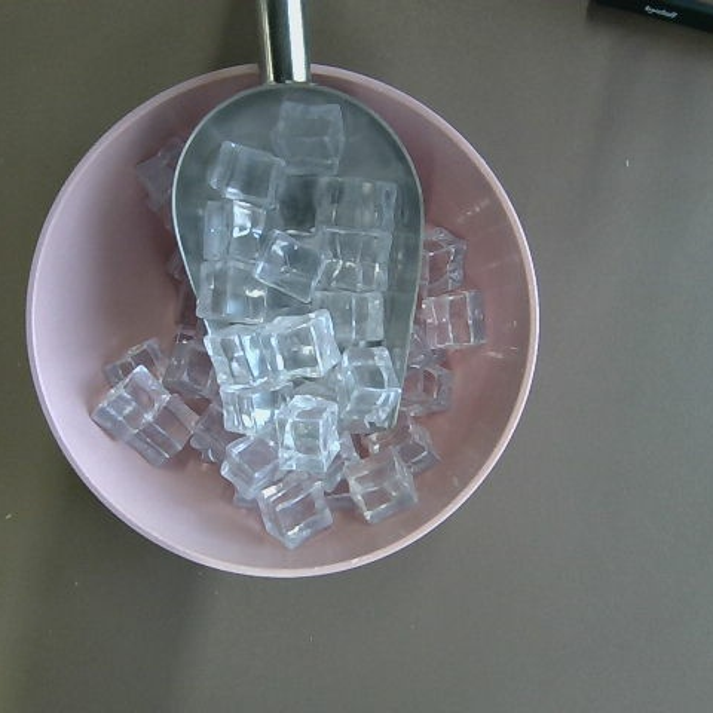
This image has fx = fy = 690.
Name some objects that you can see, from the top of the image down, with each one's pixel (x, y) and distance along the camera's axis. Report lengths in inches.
clear ice cube: [309, 137]; 10.7 in
clear ice cube: [238, 173]; 10.9 in
clear ice cube: [346, 202]; 10.8 in
clear ice cube: [233, 229]; 11.0 in
clear ice cube: [441, 259]; 12.2 in
clear ice cube: [357, 260]; 10.9 in
clear ice cube: [293, 266]; 10.8 in
pink bowl: [98, 287]; 12.2 in
clear ice cube: [229, 290]; 11.0 in
clear ice cube: [355, 317]; 10.9 in
clear ice cube: [452, 321]; 12.2 in
clear ice cube: [147, 354]; 12.7 in
clear ice cube: [367, 382]; 10.7 in
clear ice cube: [248, 410]; 11.3 in
clear ice cube: [308, 435]; 10.9 in
clear ice cube: [250, 464]; 11.6 in
clear ice cube: [381, 486]; 11.5 in
clear ice cube: [293, 510]; 11.6 in

